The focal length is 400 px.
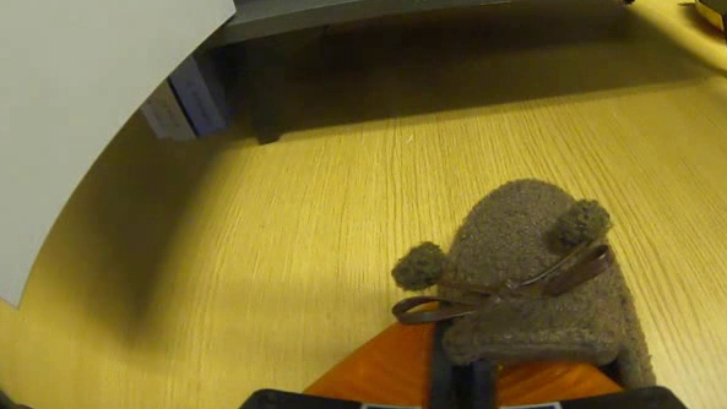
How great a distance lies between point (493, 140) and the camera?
27.2 centimetres

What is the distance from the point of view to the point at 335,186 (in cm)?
28.0

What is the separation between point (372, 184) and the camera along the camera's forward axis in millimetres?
273

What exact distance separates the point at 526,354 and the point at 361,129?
0.254 m

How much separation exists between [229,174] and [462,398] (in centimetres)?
27.8

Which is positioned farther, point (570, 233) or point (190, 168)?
point (190, 168)

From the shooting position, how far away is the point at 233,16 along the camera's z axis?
0.243 meters

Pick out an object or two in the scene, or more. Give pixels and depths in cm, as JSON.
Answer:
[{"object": "brown fuzzy shoe", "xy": [522, 276], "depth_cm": 12.0}]

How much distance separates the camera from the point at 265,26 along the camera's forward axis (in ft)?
0.757

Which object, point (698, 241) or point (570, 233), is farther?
point (698, 241)

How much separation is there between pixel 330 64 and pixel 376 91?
0.311 ft

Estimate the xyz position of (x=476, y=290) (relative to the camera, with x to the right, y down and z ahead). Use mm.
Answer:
(35, 33, 122)

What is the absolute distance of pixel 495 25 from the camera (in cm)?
39.3

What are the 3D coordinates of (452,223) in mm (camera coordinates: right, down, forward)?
(53, 14, 234)

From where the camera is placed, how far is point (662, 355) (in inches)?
5.51

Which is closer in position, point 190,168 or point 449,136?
point 449,136

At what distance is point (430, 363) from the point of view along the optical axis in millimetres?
107

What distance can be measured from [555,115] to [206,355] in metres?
0.316
